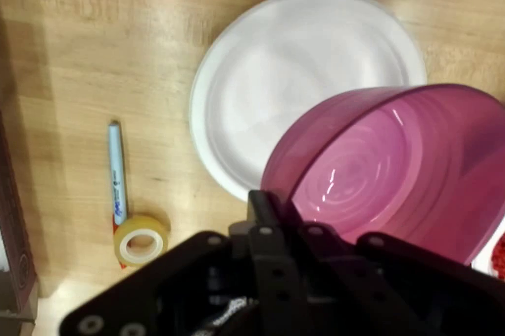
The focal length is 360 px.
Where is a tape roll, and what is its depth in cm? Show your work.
Position in the image: (143, 231)
Edge pixels: (115, 254), (163, 225)
Size in the image = √((163 - 115)² + (254 - 225)²) = 56 px
Actual size ≈ 4.7 cm
Depth = focal length · actual size / size in the image = 360 · 4.7 / 56 = 30.2 cm
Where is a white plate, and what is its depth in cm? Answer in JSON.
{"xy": [304, 50], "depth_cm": 23.6}
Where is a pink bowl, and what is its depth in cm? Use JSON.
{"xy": [393, 163], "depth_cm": 20.4}
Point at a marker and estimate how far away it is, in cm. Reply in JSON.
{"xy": [117, 168], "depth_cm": 28.0}
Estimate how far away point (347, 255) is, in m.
0.107
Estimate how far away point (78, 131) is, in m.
0.278
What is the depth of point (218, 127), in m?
0.259
